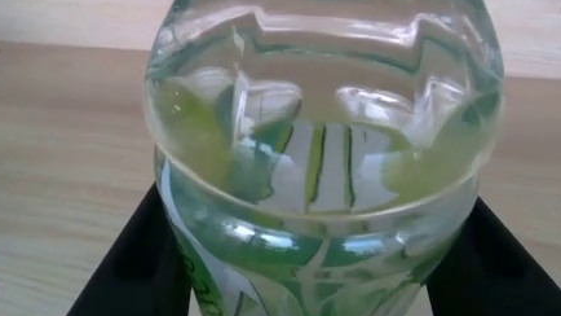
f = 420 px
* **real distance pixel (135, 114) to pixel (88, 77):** 10.4 cm.
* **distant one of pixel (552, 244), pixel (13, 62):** Pixel (13, 62).
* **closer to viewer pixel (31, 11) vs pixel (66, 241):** Pixel (66, 241).
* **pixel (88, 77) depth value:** 44.4 cm.
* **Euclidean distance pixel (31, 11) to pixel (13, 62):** 6.7 cm.
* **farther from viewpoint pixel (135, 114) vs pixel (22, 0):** Pixel (22, 0).
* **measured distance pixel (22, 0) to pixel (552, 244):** 57.2 cm.
